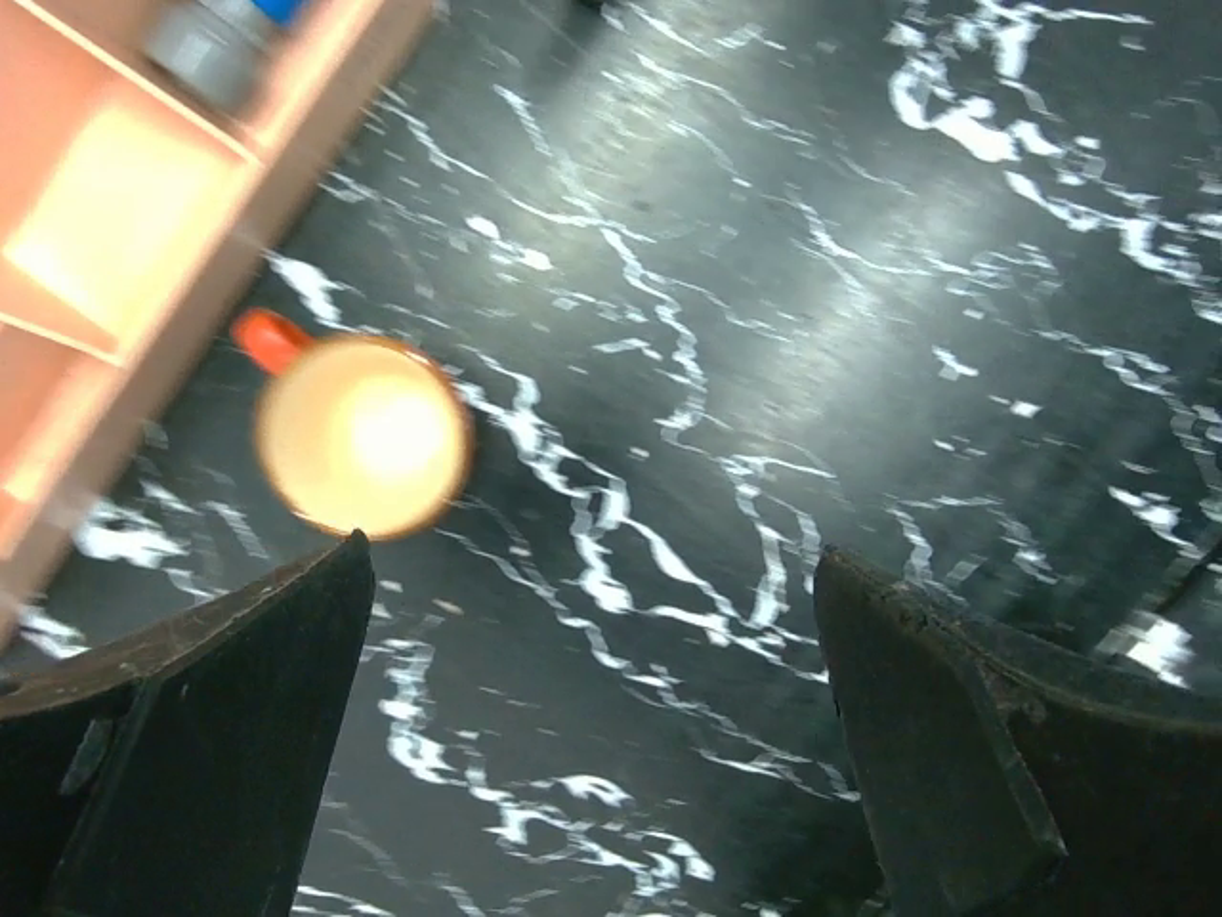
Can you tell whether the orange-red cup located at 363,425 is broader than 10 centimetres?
No
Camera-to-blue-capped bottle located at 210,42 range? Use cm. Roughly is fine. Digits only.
23
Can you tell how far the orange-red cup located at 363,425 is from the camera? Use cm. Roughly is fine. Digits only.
24
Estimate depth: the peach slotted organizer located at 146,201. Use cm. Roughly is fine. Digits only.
25
